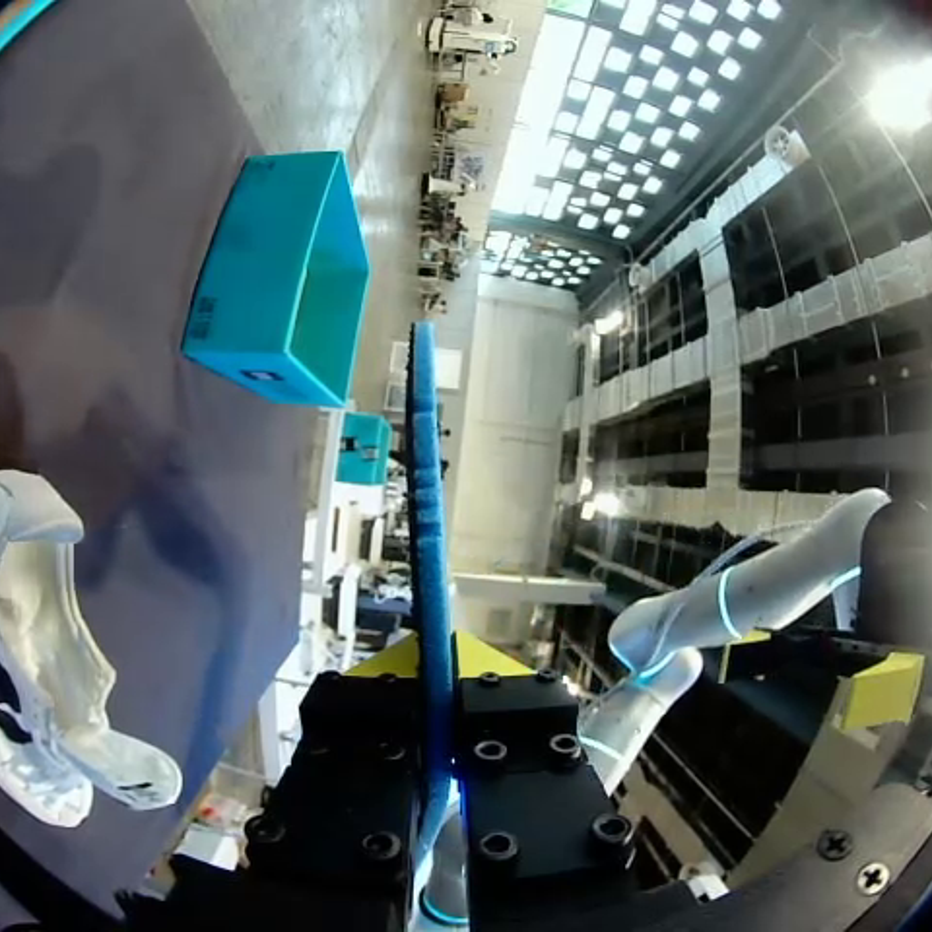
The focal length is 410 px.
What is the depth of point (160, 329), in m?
0.338
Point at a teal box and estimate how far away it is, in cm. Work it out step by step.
Pixel: (366, 432)
Endpoints: (360, 484), (370, 413)
Size in pixels = √((370 − 360)² + (484 − 413)²) = 72 px
Real size ≈ 28.8 cm
Depth = focal length × real size ÷ size in pixels = 410 × 28.8 ÷ 72 = 164.0 cm
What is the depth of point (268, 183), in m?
0.391
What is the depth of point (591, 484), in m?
7.023
